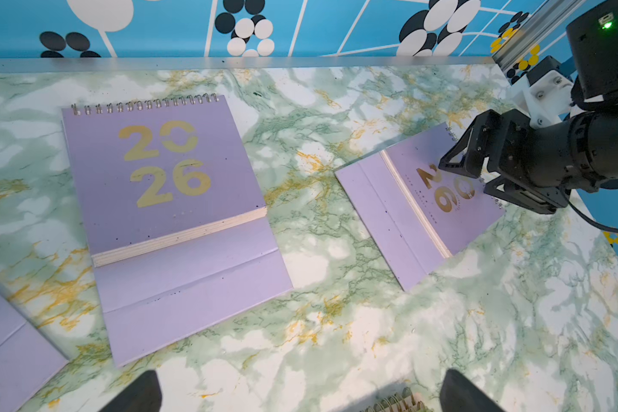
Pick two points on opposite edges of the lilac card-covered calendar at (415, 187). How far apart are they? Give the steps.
Physical size: about 15.3 cm
Edges: (391, 146), (455, 253)
Apparent size = sqrt((455 - 391)^2 + (253 - 146)^2) = 125 px
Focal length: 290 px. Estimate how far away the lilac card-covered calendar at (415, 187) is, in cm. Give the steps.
Distance from the camera = focal length * physical size / apparent size = 290 * 15.3 / 125 = 35.5 cm
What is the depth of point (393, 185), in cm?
36.5
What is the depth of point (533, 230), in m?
0.430
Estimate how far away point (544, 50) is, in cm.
57.7
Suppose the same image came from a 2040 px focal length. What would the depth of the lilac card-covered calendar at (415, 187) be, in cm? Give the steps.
Distance from the camera = focal length * physical size / apparent size = 2040 * 15.3 / 125 = 249.7 cm
